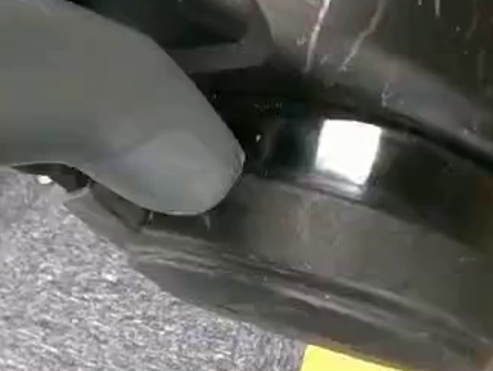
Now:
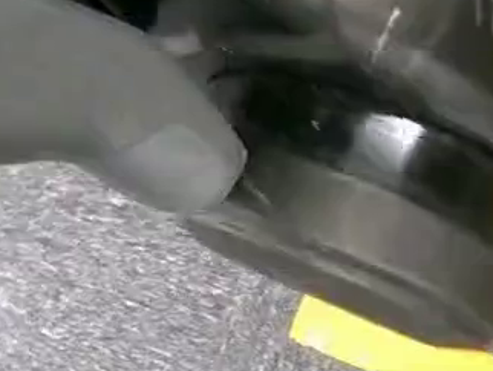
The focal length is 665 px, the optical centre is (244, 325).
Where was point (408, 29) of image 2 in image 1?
[342, 19]
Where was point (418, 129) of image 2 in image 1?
[374, 130]
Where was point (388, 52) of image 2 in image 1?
[324, 47]
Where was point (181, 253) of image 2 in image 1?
[178, 322]
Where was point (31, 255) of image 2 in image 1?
[31, 339]
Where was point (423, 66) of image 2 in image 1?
[365, 58]
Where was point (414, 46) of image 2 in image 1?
[351, 37]
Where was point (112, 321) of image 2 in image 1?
out of view
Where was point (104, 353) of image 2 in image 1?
out of view
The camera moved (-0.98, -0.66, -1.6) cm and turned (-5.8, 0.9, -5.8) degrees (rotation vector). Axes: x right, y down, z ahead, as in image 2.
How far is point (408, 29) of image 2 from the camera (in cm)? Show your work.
Same point in image 1: (342, 19)
Lens distortion: small
With the camera's turn undone = (342, 19) rotated by (5.8, -0.9, 5.8) degrees = (372, -54)
Parallax in y = -54 - 29 = -83 px
Pixels from centre = -54 - 325 = -379 px
Depth = (focal length * move down - pixels from centre * move ahead) / parallax = (665 * (-0.66) - (-379) * (-1.6)) / (-83) = (-438.9 - 606.4) / (-83) = -1045.3 / (-83) = 12.6 cm
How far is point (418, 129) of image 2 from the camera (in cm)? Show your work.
Same point in image 1: (374, 130)
Lens distortion: small
With the camera's turn undone = (374, 130) rotated by (5.8, -0.9, 5.8) degrees = (391, 70)
Parallax in y = 70 - 129 = -59 px
Pixels from centre = 70 - 325 = -255 px
Depth = (focal length * move down - pixels from centre * move ahead) / parallax = (665 * (-0.66) - (-255) * (-1.6)) / (-59) = (-438.9 - 408) / (-59) = -846.9 / (-59) = 14.4 cm
